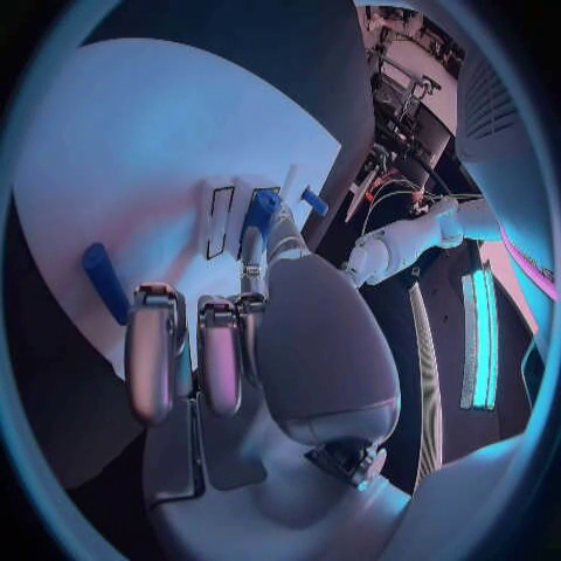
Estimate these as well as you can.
(1) Work out which of the surface at x=310, y=118 and the surface at x=309, y=237 is closer to the camera.
Solution: the surface at x=310, y=118
(2) distance camera the surface at x=358, y=116
Solution: 23.0 cm
(3) Find the distance between the surface at x=219, y=133 and the camera.
Solution: 8.4 cm
(4) How far apart are the surface at x=381, y=258 and the surface at x=219, y=133 in real space, point to point?
Solution: 39.5 cm
(5) Depth of the surface at x=366, y=264 from the viewer?
Solution: 33.5 cm
(6) Tell me the depth offset from the surface at x=343, y=115 to the surface at x=381, y=258.
Solution: 15.1 cm
(7) Measure the straight-line distance from the surface at x=310, y=118 to the surface at x=358, y=116.
Solution: 20.1 cm
